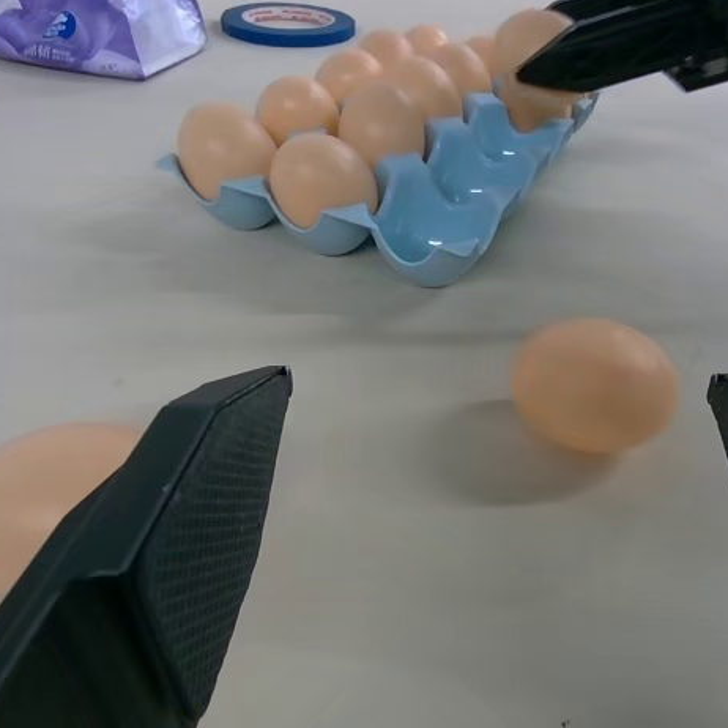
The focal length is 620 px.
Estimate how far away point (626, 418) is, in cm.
16.3
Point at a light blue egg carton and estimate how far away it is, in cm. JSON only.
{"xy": [446, 204], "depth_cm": 24.8}
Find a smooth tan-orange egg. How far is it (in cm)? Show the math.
Position in the image: (320, 175)
Edges: (271, 190), (367, 165)
Span in pixels = √((367 − 271)² + (190 − 165)²) = 99 px
True span ≈ 3.7 cm
Distance from the camera = focal length × true span ÷ span in pixels = 620 × 3.7 ÷ 99 = 23.2 cm
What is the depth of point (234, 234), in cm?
26.7
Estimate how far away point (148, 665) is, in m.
0.061
